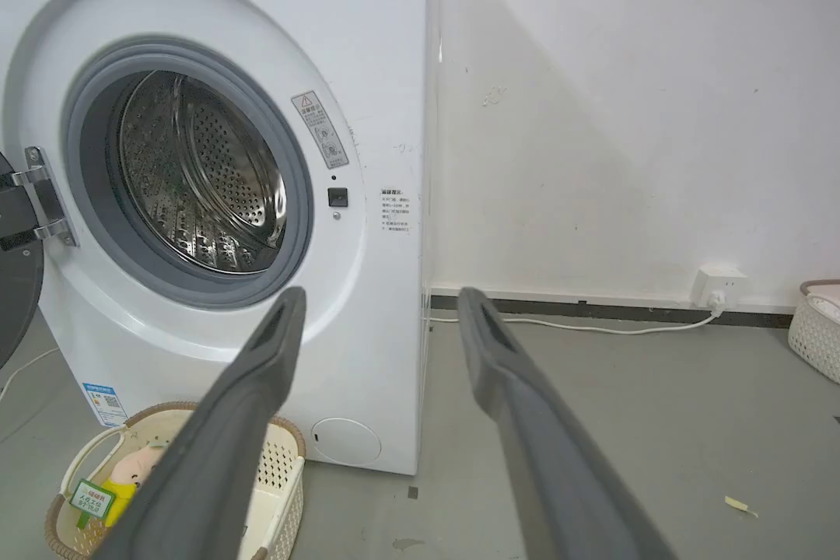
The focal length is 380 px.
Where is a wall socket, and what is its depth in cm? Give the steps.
Location: (720, 278)
Opposite edges: (693, 284), (745, 289)
Size in pixels = sqrt((745 - 693)^2 + (289 - 284)^2) = 52 px
Physical size: about 11.4 cm
Depth = focal length * physical size / size in pixels = 380 * 11.4 / 52 = 83.3 cm
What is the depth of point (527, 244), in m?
0.93
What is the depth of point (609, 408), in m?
0.74
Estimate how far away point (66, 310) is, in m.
0.58
